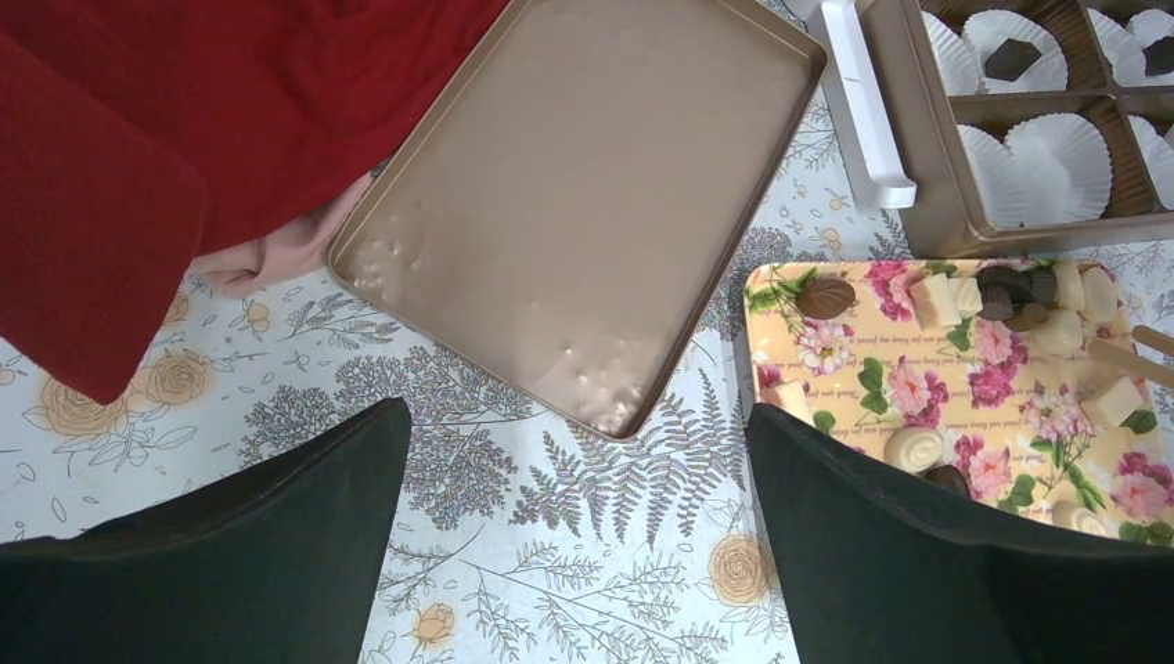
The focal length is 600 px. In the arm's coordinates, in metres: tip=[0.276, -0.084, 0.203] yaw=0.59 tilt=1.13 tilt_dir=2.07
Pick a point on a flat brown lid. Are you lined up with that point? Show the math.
Flat brown lid: pixel (582, 208)
Going straight down, the gripper lands at: (519, 454)
Error right in the picture ≈ 0.034 m
Error up in the picture ≈ 0.152 m
Picture right, in the arm's axes = (cos(yaw), sin(yaw)) = (cos(0.59), sin(0.59)) = (0.831, 0.556)
Picture up, in the arm's axes = (-sin(yaw), cos(yaw)) = (-0.556, 0.831)
Move = error right * picture right + error up * picture up = 0.034 * (0.831, 0.556) + 0.152 * (-0.556, 0.831) = (-0.056, 0.145) m
New position = tip + move = (0.276, -0.084) + (-0.056, 0.145) = (0.220, 0.061) m
Length of the move = sqrt((-0.056)^2 + 0.145^2) = 0.155 m
Lined up (within 0.02 m)? 0.155 >= 0.02, so no
